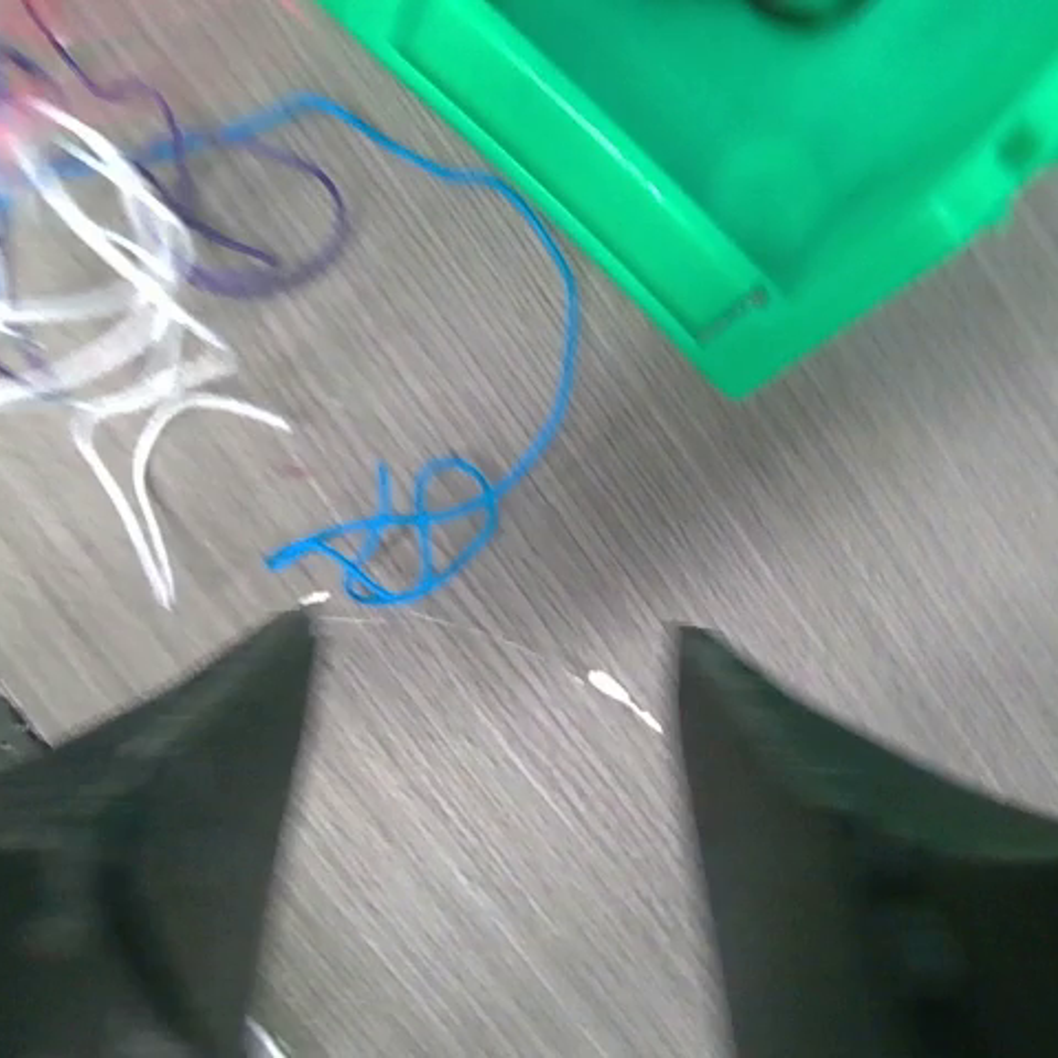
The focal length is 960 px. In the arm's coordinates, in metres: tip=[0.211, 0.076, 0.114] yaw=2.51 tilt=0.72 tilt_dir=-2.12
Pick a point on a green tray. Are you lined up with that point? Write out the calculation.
Green tray: at (772, 159)
Where the gripper would land if lowered vertically: (528, 529)
Gap right in the picture ≈ 0.058 m
Gap up in the picture ≈ 0.091 m
Picture right, in the arm's axes = (cos(yaw), sin(yaw)) = (cos(2.51), sin(2.51)) = (-0.807, 0.590)
Picture up, in the arm's axes = (-sin(yaw), cos(yaw)) = (-0.590, -0.807)
Move = gap right * picture right + gap up * picture up = 0.058 * (-0.807, 0.590) + 0.091 * (-0.590, -0.807) = (-0.100, -0.039) m
Goal = tip + move = (0.211, 0.076) + (-0.100, -0.039) = (0.111, 0.037) m
Length of the move = sqrt((-0.100)^2 + (-0.039)^2) = 0.107 m
Lined up (within 0.02 m)? 0.107 >= 0.02, so no
